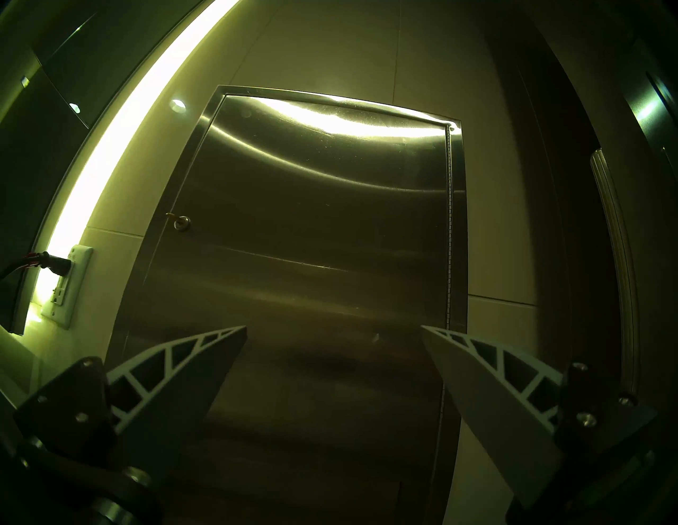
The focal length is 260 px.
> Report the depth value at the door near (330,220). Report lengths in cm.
34.3 centimeters
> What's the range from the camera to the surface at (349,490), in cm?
24.4 centimeters
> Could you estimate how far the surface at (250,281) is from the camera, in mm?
312 millimeters
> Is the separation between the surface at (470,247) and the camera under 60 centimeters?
yes
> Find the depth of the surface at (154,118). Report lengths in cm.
40.0 centimeters
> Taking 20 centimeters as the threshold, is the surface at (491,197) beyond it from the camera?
yes
